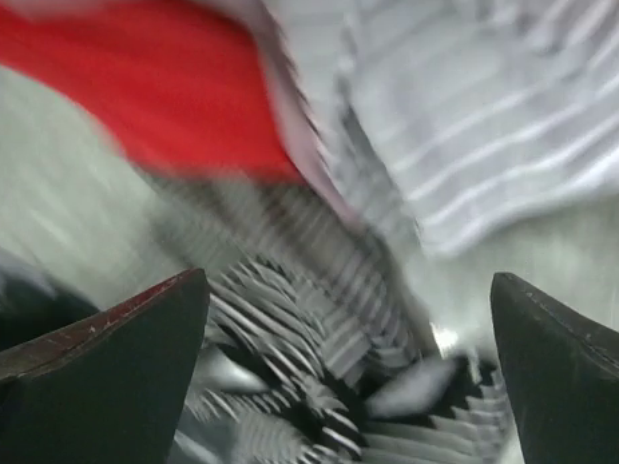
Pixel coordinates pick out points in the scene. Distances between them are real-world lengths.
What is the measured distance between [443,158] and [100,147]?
418mm

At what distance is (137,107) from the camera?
260mm

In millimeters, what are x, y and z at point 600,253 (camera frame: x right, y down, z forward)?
(182, 14, 311)

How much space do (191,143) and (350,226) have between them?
156mm

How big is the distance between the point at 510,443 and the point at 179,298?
0.931 ft

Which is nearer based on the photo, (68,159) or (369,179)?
(369,179)

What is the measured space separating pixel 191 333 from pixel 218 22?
0.574ft

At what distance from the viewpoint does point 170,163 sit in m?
0.29

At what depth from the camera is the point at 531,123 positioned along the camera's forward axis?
0.27 metres

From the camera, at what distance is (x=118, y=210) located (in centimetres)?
55.2

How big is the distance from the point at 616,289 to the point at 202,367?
0.942ft

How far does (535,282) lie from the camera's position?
331mm

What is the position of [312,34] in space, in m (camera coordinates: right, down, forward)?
(0.001, -0.095, 0.250)

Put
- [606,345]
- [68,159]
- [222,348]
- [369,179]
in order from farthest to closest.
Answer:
[68,159]
[222,348]
[369,179]
[606,345]

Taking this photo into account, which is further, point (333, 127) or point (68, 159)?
point (68, 159)

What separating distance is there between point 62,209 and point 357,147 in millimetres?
427

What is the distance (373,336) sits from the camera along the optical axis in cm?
34.0

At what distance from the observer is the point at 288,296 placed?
367mm

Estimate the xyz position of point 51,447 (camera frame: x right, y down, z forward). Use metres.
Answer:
(-0.038, 0.032, 0.083)

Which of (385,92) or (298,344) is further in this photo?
(298,344)

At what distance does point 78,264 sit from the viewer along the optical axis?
0.58 m

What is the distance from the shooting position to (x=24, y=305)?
21.63 inches

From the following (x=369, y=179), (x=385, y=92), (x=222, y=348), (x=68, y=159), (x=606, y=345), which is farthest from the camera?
(x=68, y=159)
